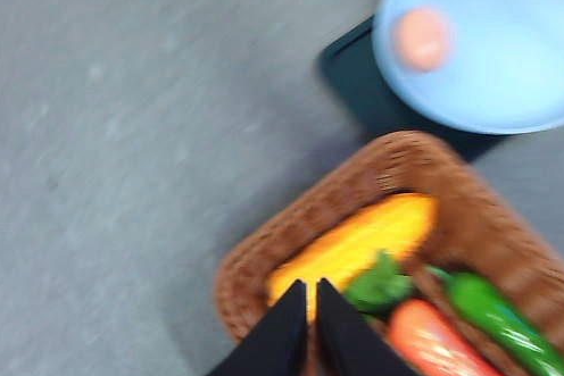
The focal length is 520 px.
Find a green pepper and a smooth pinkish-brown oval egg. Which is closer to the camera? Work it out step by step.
Green pepper: pixel (380, 286), depth ≈ 35.9 cm
Smooth pinkish-brown oval egg: pixel (421, 34), depth ≈ 42.3 cm
Depths: 35.9 < 42.3
Answer: green pepper
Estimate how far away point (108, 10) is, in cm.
56.4
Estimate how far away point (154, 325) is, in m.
0.434
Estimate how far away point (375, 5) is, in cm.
49.9
